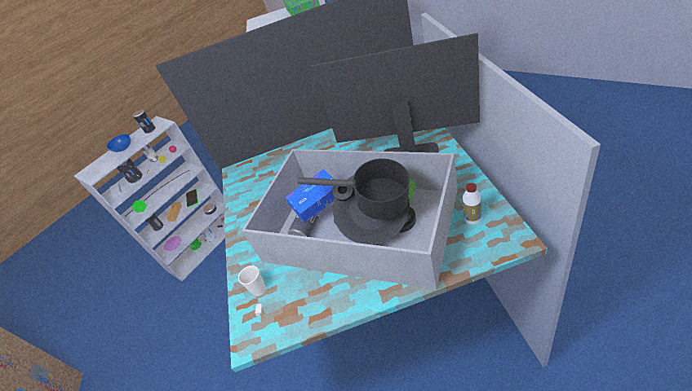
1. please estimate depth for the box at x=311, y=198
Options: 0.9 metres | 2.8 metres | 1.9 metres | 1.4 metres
1.4 metres
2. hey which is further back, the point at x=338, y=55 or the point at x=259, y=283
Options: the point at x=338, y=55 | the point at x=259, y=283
the point at x=338, y=55
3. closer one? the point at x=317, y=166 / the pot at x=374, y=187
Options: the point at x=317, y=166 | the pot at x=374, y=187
the pot at x=374, y=187
